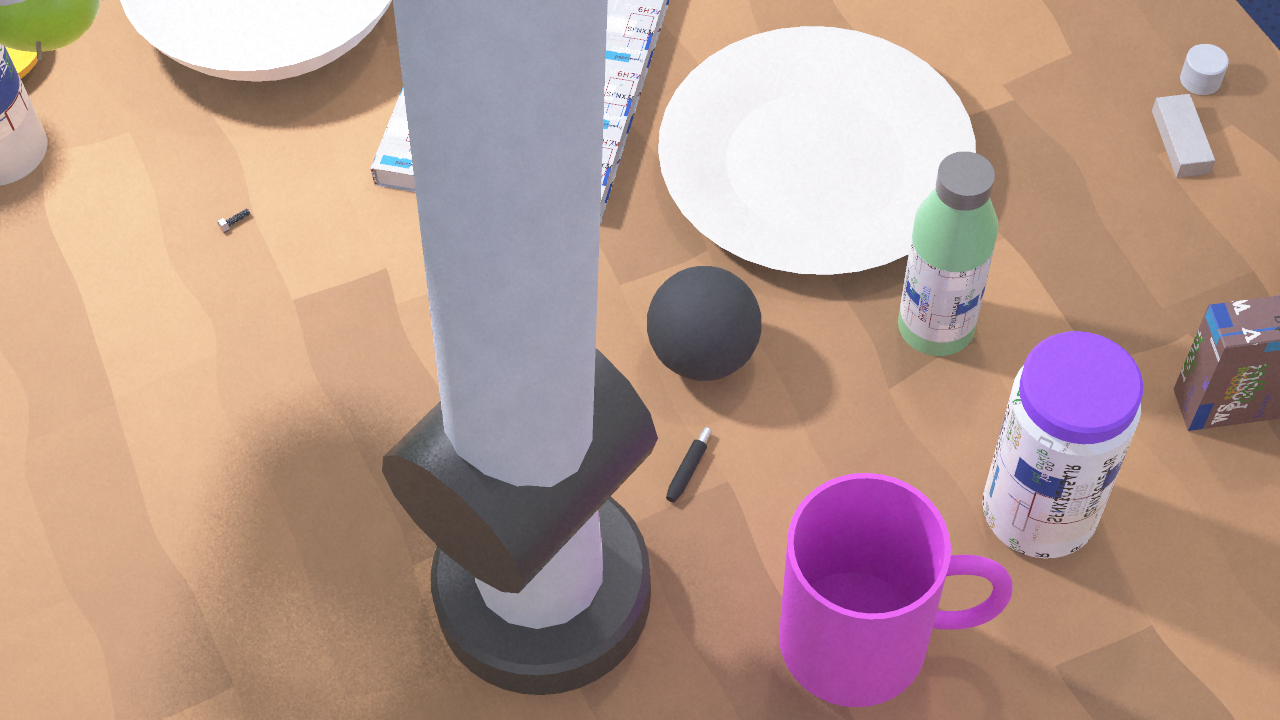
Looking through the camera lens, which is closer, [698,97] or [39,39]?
[39,39]

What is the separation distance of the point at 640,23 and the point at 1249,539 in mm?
504

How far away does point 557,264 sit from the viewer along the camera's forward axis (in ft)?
2.23

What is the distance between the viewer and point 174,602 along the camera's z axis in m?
1.02

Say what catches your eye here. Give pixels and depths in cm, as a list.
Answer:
- ball [704, 323]: 103.7 cm
- mug [871, 570]: 100.9 cm

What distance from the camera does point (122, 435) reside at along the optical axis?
1.08 m

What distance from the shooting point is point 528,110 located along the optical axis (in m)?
0.59

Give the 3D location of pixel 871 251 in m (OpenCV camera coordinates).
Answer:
(0.140, -0.066, 1.116)

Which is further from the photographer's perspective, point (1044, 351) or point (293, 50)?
point (293, 50)

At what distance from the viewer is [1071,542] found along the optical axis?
100.2cm

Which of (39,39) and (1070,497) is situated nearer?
(39,39)

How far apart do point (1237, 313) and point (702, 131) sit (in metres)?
0.35

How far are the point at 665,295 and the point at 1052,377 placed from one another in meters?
0.24

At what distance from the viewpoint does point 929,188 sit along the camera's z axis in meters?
1.15

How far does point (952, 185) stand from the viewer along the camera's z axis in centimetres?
97.9

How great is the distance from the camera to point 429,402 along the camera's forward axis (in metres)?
1.09

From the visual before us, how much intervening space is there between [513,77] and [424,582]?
0.50 metres

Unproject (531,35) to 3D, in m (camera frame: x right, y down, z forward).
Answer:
(-0.033, -0.098, 0.559)
